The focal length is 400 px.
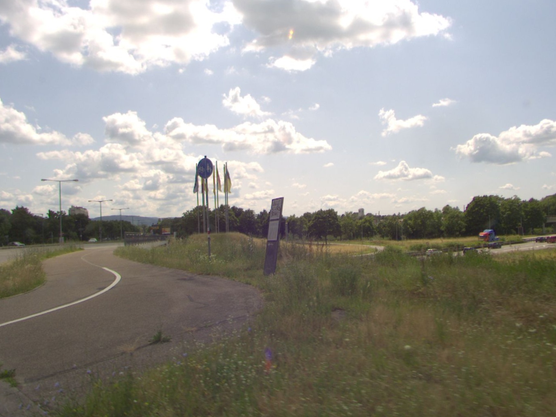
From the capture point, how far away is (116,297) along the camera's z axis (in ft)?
26.8

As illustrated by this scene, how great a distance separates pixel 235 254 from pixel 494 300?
9.06m

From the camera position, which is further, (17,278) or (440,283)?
(17,278)

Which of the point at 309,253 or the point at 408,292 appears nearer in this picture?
the point at 408,292

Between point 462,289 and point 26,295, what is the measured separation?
8.98 meters

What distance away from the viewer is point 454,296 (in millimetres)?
6465

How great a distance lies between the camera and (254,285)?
9010 millimetres

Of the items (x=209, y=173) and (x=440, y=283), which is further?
(x=209, y=173)

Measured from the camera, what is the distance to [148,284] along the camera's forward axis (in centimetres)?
981

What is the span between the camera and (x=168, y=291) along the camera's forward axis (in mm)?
8681

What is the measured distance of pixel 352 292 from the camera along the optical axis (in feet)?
21.4

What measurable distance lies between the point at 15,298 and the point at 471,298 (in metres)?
9.04

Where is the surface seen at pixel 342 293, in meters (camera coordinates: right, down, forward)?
(1.17, 1.48, 7.22)

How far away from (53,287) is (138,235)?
84.5 ft

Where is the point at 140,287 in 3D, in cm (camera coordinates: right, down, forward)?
(-323, 178, 924)

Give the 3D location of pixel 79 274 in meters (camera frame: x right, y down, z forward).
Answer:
(-6.12, 1.96, 12.15)

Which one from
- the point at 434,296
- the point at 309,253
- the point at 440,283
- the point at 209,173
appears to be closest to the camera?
the point at 434,296

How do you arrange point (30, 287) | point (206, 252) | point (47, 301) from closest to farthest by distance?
point (47, 301), point (30, 287), point (206, 252)

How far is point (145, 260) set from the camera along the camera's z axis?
1487cm

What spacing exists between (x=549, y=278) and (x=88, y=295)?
891 cm

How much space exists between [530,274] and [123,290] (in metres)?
8.39

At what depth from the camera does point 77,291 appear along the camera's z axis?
29.6 feet

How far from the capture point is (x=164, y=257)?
50.7ft
